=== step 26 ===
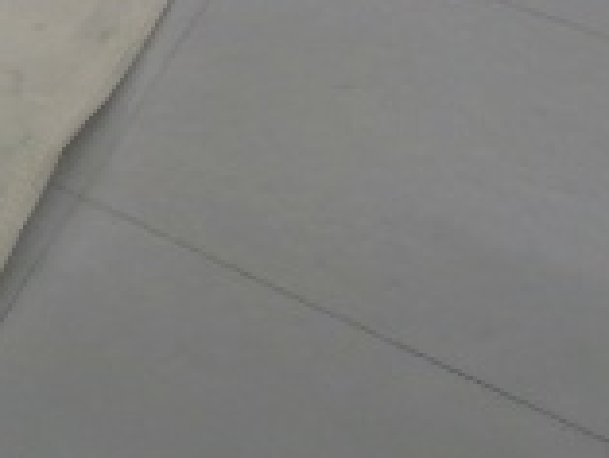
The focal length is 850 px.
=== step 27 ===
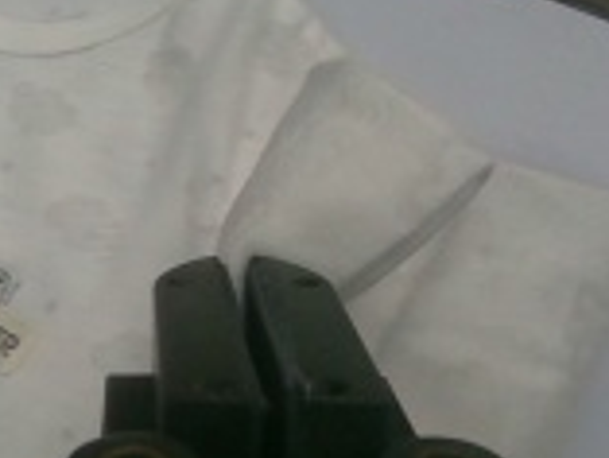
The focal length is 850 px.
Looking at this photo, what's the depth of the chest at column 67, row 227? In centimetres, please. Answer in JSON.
{"value_cm": 19.3}

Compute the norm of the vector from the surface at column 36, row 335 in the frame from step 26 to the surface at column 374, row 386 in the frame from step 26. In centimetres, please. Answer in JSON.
{"value_cm": 7.0}

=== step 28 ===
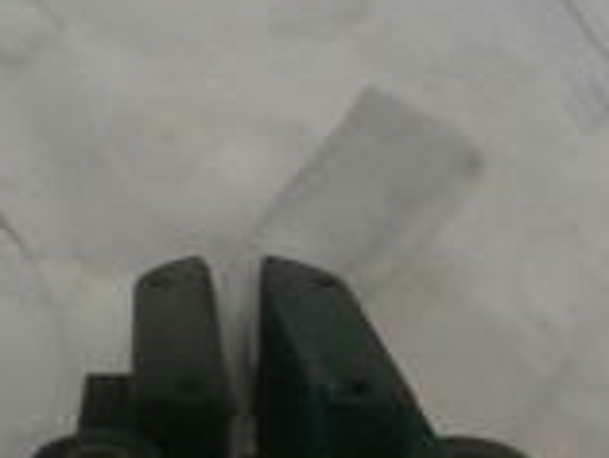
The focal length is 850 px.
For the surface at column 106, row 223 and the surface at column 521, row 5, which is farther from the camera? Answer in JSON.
{"value": "surface at column 521, row 5"}

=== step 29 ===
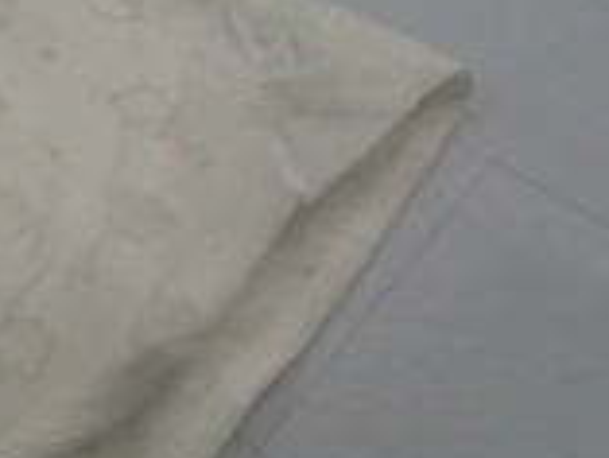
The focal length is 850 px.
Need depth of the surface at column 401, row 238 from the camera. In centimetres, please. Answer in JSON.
{"value_cm": 20.3}

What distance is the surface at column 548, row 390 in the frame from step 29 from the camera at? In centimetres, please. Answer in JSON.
{"value_cm": 18.6}

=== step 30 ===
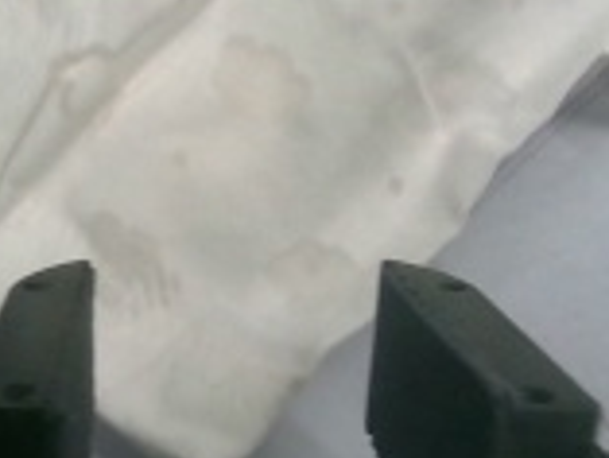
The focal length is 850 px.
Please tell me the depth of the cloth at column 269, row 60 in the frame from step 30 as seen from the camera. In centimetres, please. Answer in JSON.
{"value_cm": 15.2}

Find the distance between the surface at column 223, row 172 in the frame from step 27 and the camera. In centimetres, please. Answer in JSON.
{"value_cm": 19.7}

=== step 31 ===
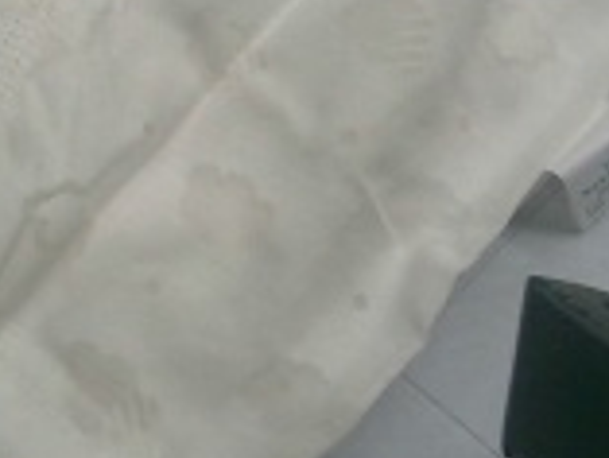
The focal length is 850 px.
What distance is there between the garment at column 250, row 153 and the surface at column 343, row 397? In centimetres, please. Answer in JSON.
{"value_cm": 4.8}

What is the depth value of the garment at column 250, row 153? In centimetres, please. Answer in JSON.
{"value_cm": 15.9}

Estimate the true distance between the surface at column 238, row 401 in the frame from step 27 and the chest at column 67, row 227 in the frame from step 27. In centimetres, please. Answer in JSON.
{"value_cm": 12.7}

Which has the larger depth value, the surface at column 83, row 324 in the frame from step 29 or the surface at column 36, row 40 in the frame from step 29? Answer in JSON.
{"value": "surface at column 36, row 40 in the frame from step 29"}

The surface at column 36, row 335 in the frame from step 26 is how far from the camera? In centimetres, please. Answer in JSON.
{"value_cm": 17.0}

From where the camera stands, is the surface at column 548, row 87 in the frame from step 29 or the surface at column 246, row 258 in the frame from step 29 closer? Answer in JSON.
{"value": "surface at column 246, row 258 in the frame from step 29"}

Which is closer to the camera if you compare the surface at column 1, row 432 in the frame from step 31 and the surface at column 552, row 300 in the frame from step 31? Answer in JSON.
{"value": "surface at column 552, row 300 in the frame from step 31"}

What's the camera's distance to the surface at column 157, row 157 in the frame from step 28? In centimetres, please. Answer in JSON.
{"value_cm": 13.2}

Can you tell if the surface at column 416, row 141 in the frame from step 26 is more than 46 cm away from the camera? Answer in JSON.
{"value": false}

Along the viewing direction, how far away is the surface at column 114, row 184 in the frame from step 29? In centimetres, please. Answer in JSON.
{"value_cm": 20.2}

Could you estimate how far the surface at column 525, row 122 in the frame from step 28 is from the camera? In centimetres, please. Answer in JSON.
{"value_cm": 15.1}

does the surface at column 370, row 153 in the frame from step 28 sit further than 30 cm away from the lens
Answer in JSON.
{"value": false}

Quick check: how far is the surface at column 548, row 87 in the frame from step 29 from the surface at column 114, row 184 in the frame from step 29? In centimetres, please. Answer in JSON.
{"value_cm": 11.1}

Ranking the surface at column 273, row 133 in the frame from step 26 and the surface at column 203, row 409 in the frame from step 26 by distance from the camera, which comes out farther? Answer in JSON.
{"value": "surface at column 273, row 133 in the frame from step 26"}

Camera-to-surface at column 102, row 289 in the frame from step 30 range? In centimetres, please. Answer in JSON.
{"value_cm": 14.3}

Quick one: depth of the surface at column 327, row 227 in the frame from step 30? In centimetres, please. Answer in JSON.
{"value_cm": 15.1}

